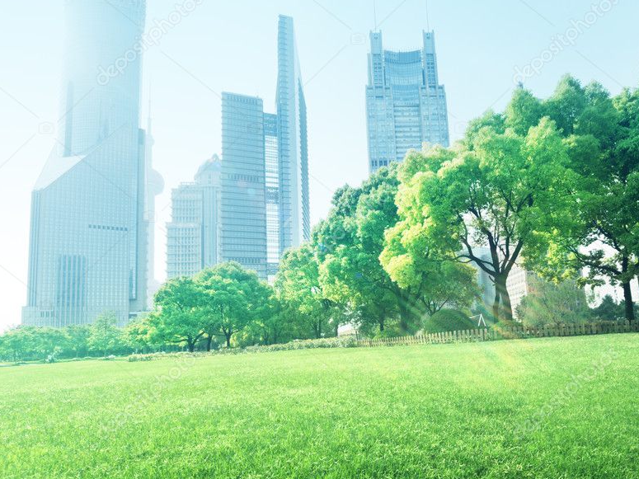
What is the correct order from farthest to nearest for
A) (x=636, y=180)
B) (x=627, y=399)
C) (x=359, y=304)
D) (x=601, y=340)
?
1. (x=359, y=304)
2. (x=636, y=180)
3. (x=601, y=340)
4. (x=627, y=399)

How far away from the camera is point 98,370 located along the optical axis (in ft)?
69.9

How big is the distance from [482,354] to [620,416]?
30.3ft

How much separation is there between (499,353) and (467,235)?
43.8ft

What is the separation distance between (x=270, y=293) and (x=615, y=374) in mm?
43725

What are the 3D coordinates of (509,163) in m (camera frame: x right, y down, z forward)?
(10.18, -4.01, 23.00)

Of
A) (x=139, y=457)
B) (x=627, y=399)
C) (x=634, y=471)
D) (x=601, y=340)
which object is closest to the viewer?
(x=634, y=471)

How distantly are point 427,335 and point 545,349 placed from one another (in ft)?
44.2

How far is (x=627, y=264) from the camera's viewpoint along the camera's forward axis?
24.8 meters

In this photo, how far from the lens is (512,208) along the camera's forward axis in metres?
24.4

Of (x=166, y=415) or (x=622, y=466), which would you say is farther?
(x=166, y=415)

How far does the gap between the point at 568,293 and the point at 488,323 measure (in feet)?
125

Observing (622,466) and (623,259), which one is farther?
(623,259)

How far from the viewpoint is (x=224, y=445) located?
162 inches

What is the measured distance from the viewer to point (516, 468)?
131 inches

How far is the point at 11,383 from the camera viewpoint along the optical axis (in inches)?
592

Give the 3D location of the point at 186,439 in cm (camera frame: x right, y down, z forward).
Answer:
(-144, 216, 443)

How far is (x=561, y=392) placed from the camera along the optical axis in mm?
6087

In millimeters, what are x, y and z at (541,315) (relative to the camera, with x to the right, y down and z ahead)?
(31669, 10958, 60298)

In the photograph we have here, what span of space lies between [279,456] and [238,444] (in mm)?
593

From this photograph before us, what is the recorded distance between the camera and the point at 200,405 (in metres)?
6.58

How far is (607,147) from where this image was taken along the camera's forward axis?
81.7 feet

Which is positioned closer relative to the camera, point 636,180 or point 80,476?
point 80,476
